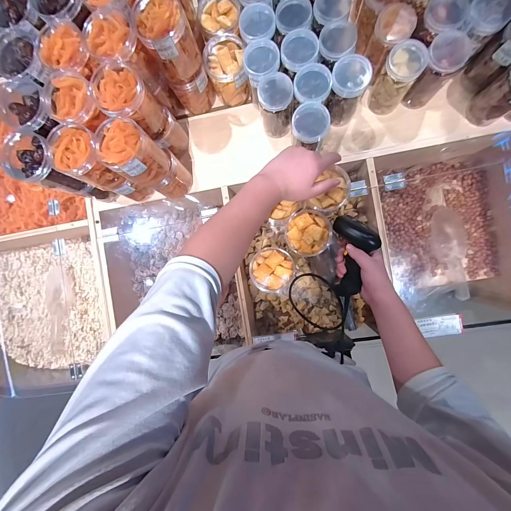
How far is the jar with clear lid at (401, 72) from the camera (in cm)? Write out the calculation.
Opposite edges: (420, 41), (371, 111)
Physical span ≈ 16.5 cm
Span in the image = √((420 − 371)² + (111 − 41)²) = 85 px
Focal length ≈ 260 px
Depth = focal length × physical span ÷ span in the image = 260 × 16.5 ÷ 85 = 50.5 cm
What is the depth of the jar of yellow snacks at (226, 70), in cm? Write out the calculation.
Opposite edges: (220, 35), (235, 106)
Physical span ≈ 15.5 cm
Span in the image = √((235 − 220)² + (106 − 35)²) = 73 px
Depth = focal length × physical span ÷ span in the image = 260 × 15.5 ÷ 73 = 55.2 cm
